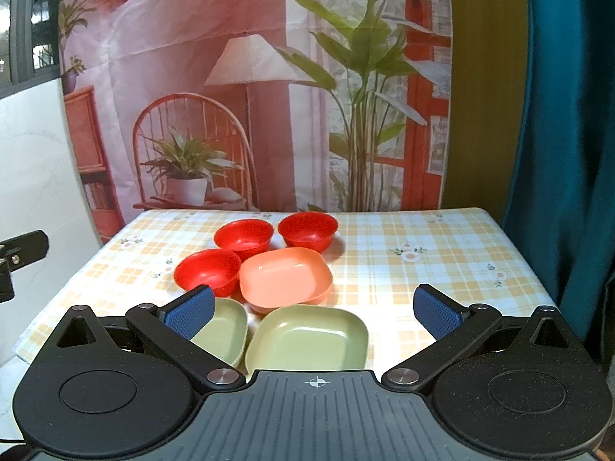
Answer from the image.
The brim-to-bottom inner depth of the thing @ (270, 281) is 2.9cm.
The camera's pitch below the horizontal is 30°.
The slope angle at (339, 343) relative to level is 7°.
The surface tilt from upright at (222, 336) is 83°.
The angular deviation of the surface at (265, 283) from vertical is 81°.
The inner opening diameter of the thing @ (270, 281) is 14.7cm.
